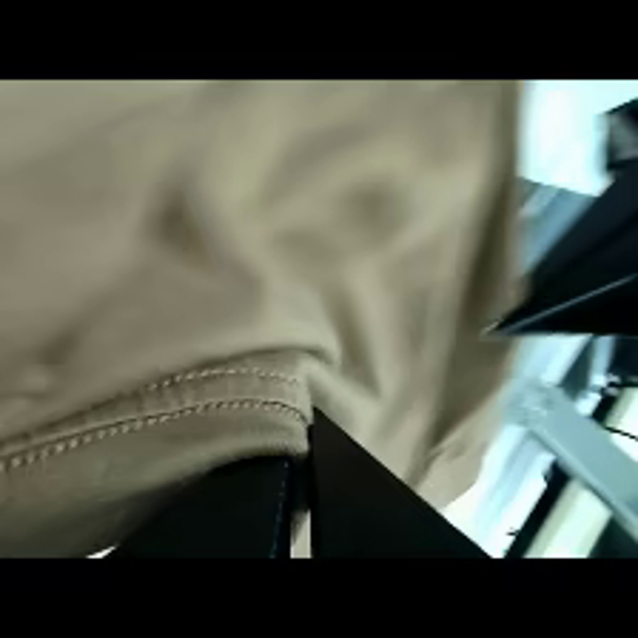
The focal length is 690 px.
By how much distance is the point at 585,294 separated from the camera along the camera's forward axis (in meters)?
0.291

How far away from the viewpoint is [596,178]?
465mm

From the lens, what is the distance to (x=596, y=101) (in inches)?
16.91

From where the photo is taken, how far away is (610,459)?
0.449m

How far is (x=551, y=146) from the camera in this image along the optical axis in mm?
408

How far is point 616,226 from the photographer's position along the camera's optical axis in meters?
0.294

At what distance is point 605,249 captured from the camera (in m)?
0.293

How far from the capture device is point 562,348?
0.495m

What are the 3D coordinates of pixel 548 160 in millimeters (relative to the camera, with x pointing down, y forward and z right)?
(-102, 412, 151)

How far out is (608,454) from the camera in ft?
1.483
